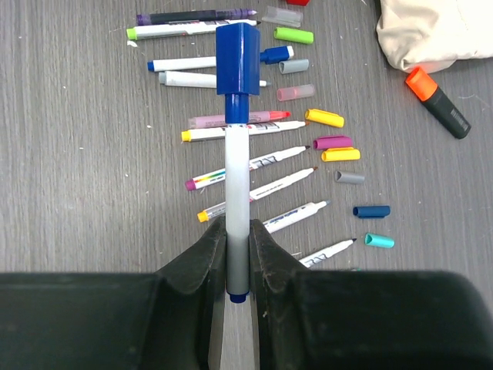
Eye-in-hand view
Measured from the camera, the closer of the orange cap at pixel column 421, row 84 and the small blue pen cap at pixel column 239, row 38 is the small blue pen cap.
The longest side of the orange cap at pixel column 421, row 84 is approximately 4 cm.
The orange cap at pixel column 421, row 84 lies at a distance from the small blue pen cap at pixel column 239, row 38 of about 34 cm.
